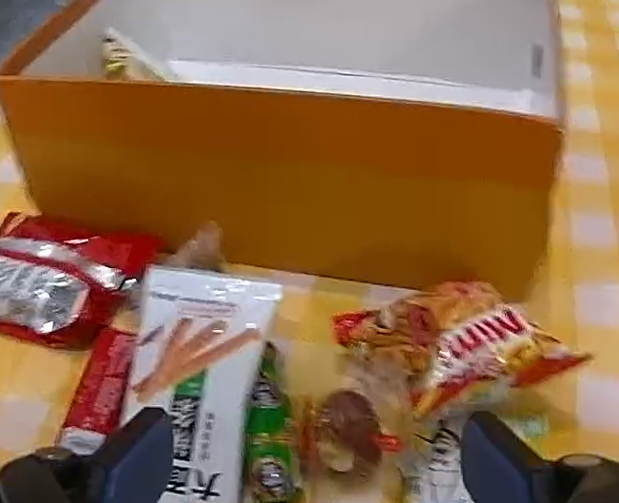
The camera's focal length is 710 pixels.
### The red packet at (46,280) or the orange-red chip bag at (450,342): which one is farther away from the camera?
The red packet

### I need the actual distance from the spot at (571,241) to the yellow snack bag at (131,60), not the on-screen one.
Approx. 29 cm

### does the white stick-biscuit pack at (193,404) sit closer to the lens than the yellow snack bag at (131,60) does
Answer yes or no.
Yes

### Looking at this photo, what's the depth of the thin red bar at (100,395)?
Approx. 32 cm

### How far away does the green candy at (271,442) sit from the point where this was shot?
Approx. 29 cm

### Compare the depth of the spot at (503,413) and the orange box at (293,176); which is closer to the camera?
The spot at (503,413)

